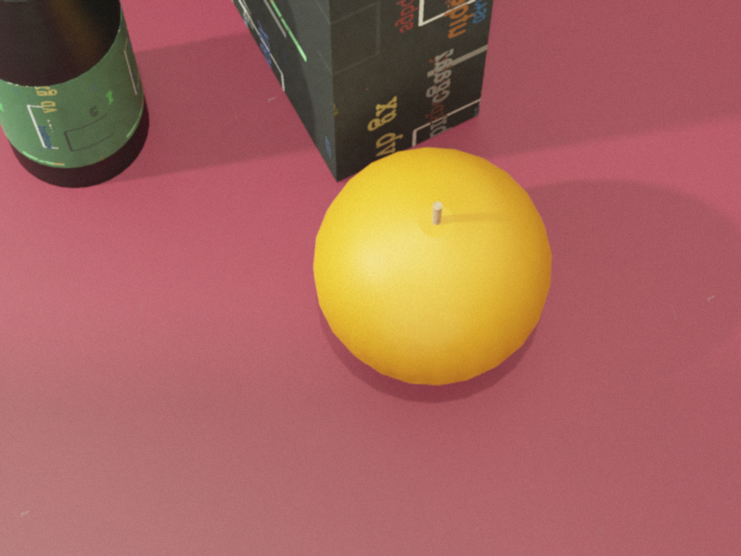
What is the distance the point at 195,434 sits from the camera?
0.504 metres

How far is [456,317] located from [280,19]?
110 millimetres

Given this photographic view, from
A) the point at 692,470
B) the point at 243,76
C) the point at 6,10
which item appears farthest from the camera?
the point at 243,76

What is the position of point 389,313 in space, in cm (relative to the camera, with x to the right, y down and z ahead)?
(0.5, 1.0, 46.1)

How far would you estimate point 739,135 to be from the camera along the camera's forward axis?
1.779ft

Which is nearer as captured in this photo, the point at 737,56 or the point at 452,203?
the point at 452,203

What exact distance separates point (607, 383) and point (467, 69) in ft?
0.344

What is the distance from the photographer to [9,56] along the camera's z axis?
461 millimetres

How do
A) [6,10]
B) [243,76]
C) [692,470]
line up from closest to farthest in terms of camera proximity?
[6,10]
[692,470]
[243,76]

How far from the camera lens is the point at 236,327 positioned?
1.696ft

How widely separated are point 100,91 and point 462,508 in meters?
0.162

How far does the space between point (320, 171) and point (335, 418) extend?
8.3 centimetres

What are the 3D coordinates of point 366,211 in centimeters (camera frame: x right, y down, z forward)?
(-0.1, -1.8, 46.7)

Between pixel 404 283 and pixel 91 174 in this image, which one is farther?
pixel 91 174

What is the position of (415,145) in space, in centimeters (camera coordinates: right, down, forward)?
(1.4, -4.3, 54.0)

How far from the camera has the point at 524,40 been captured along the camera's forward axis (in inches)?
21.88

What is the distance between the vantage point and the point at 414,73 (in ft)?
1.623

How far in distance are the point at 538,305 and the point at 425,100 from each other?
0.080m

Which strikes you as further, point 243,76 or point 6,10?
point 243,76

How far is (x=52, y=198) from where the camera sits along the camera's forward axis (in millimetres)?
534

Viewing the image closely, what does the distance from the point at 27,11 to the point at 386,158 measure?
0.360 ft

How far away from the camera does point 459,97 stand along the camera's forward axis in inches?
20.67

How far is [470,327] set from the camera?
0.462 metres
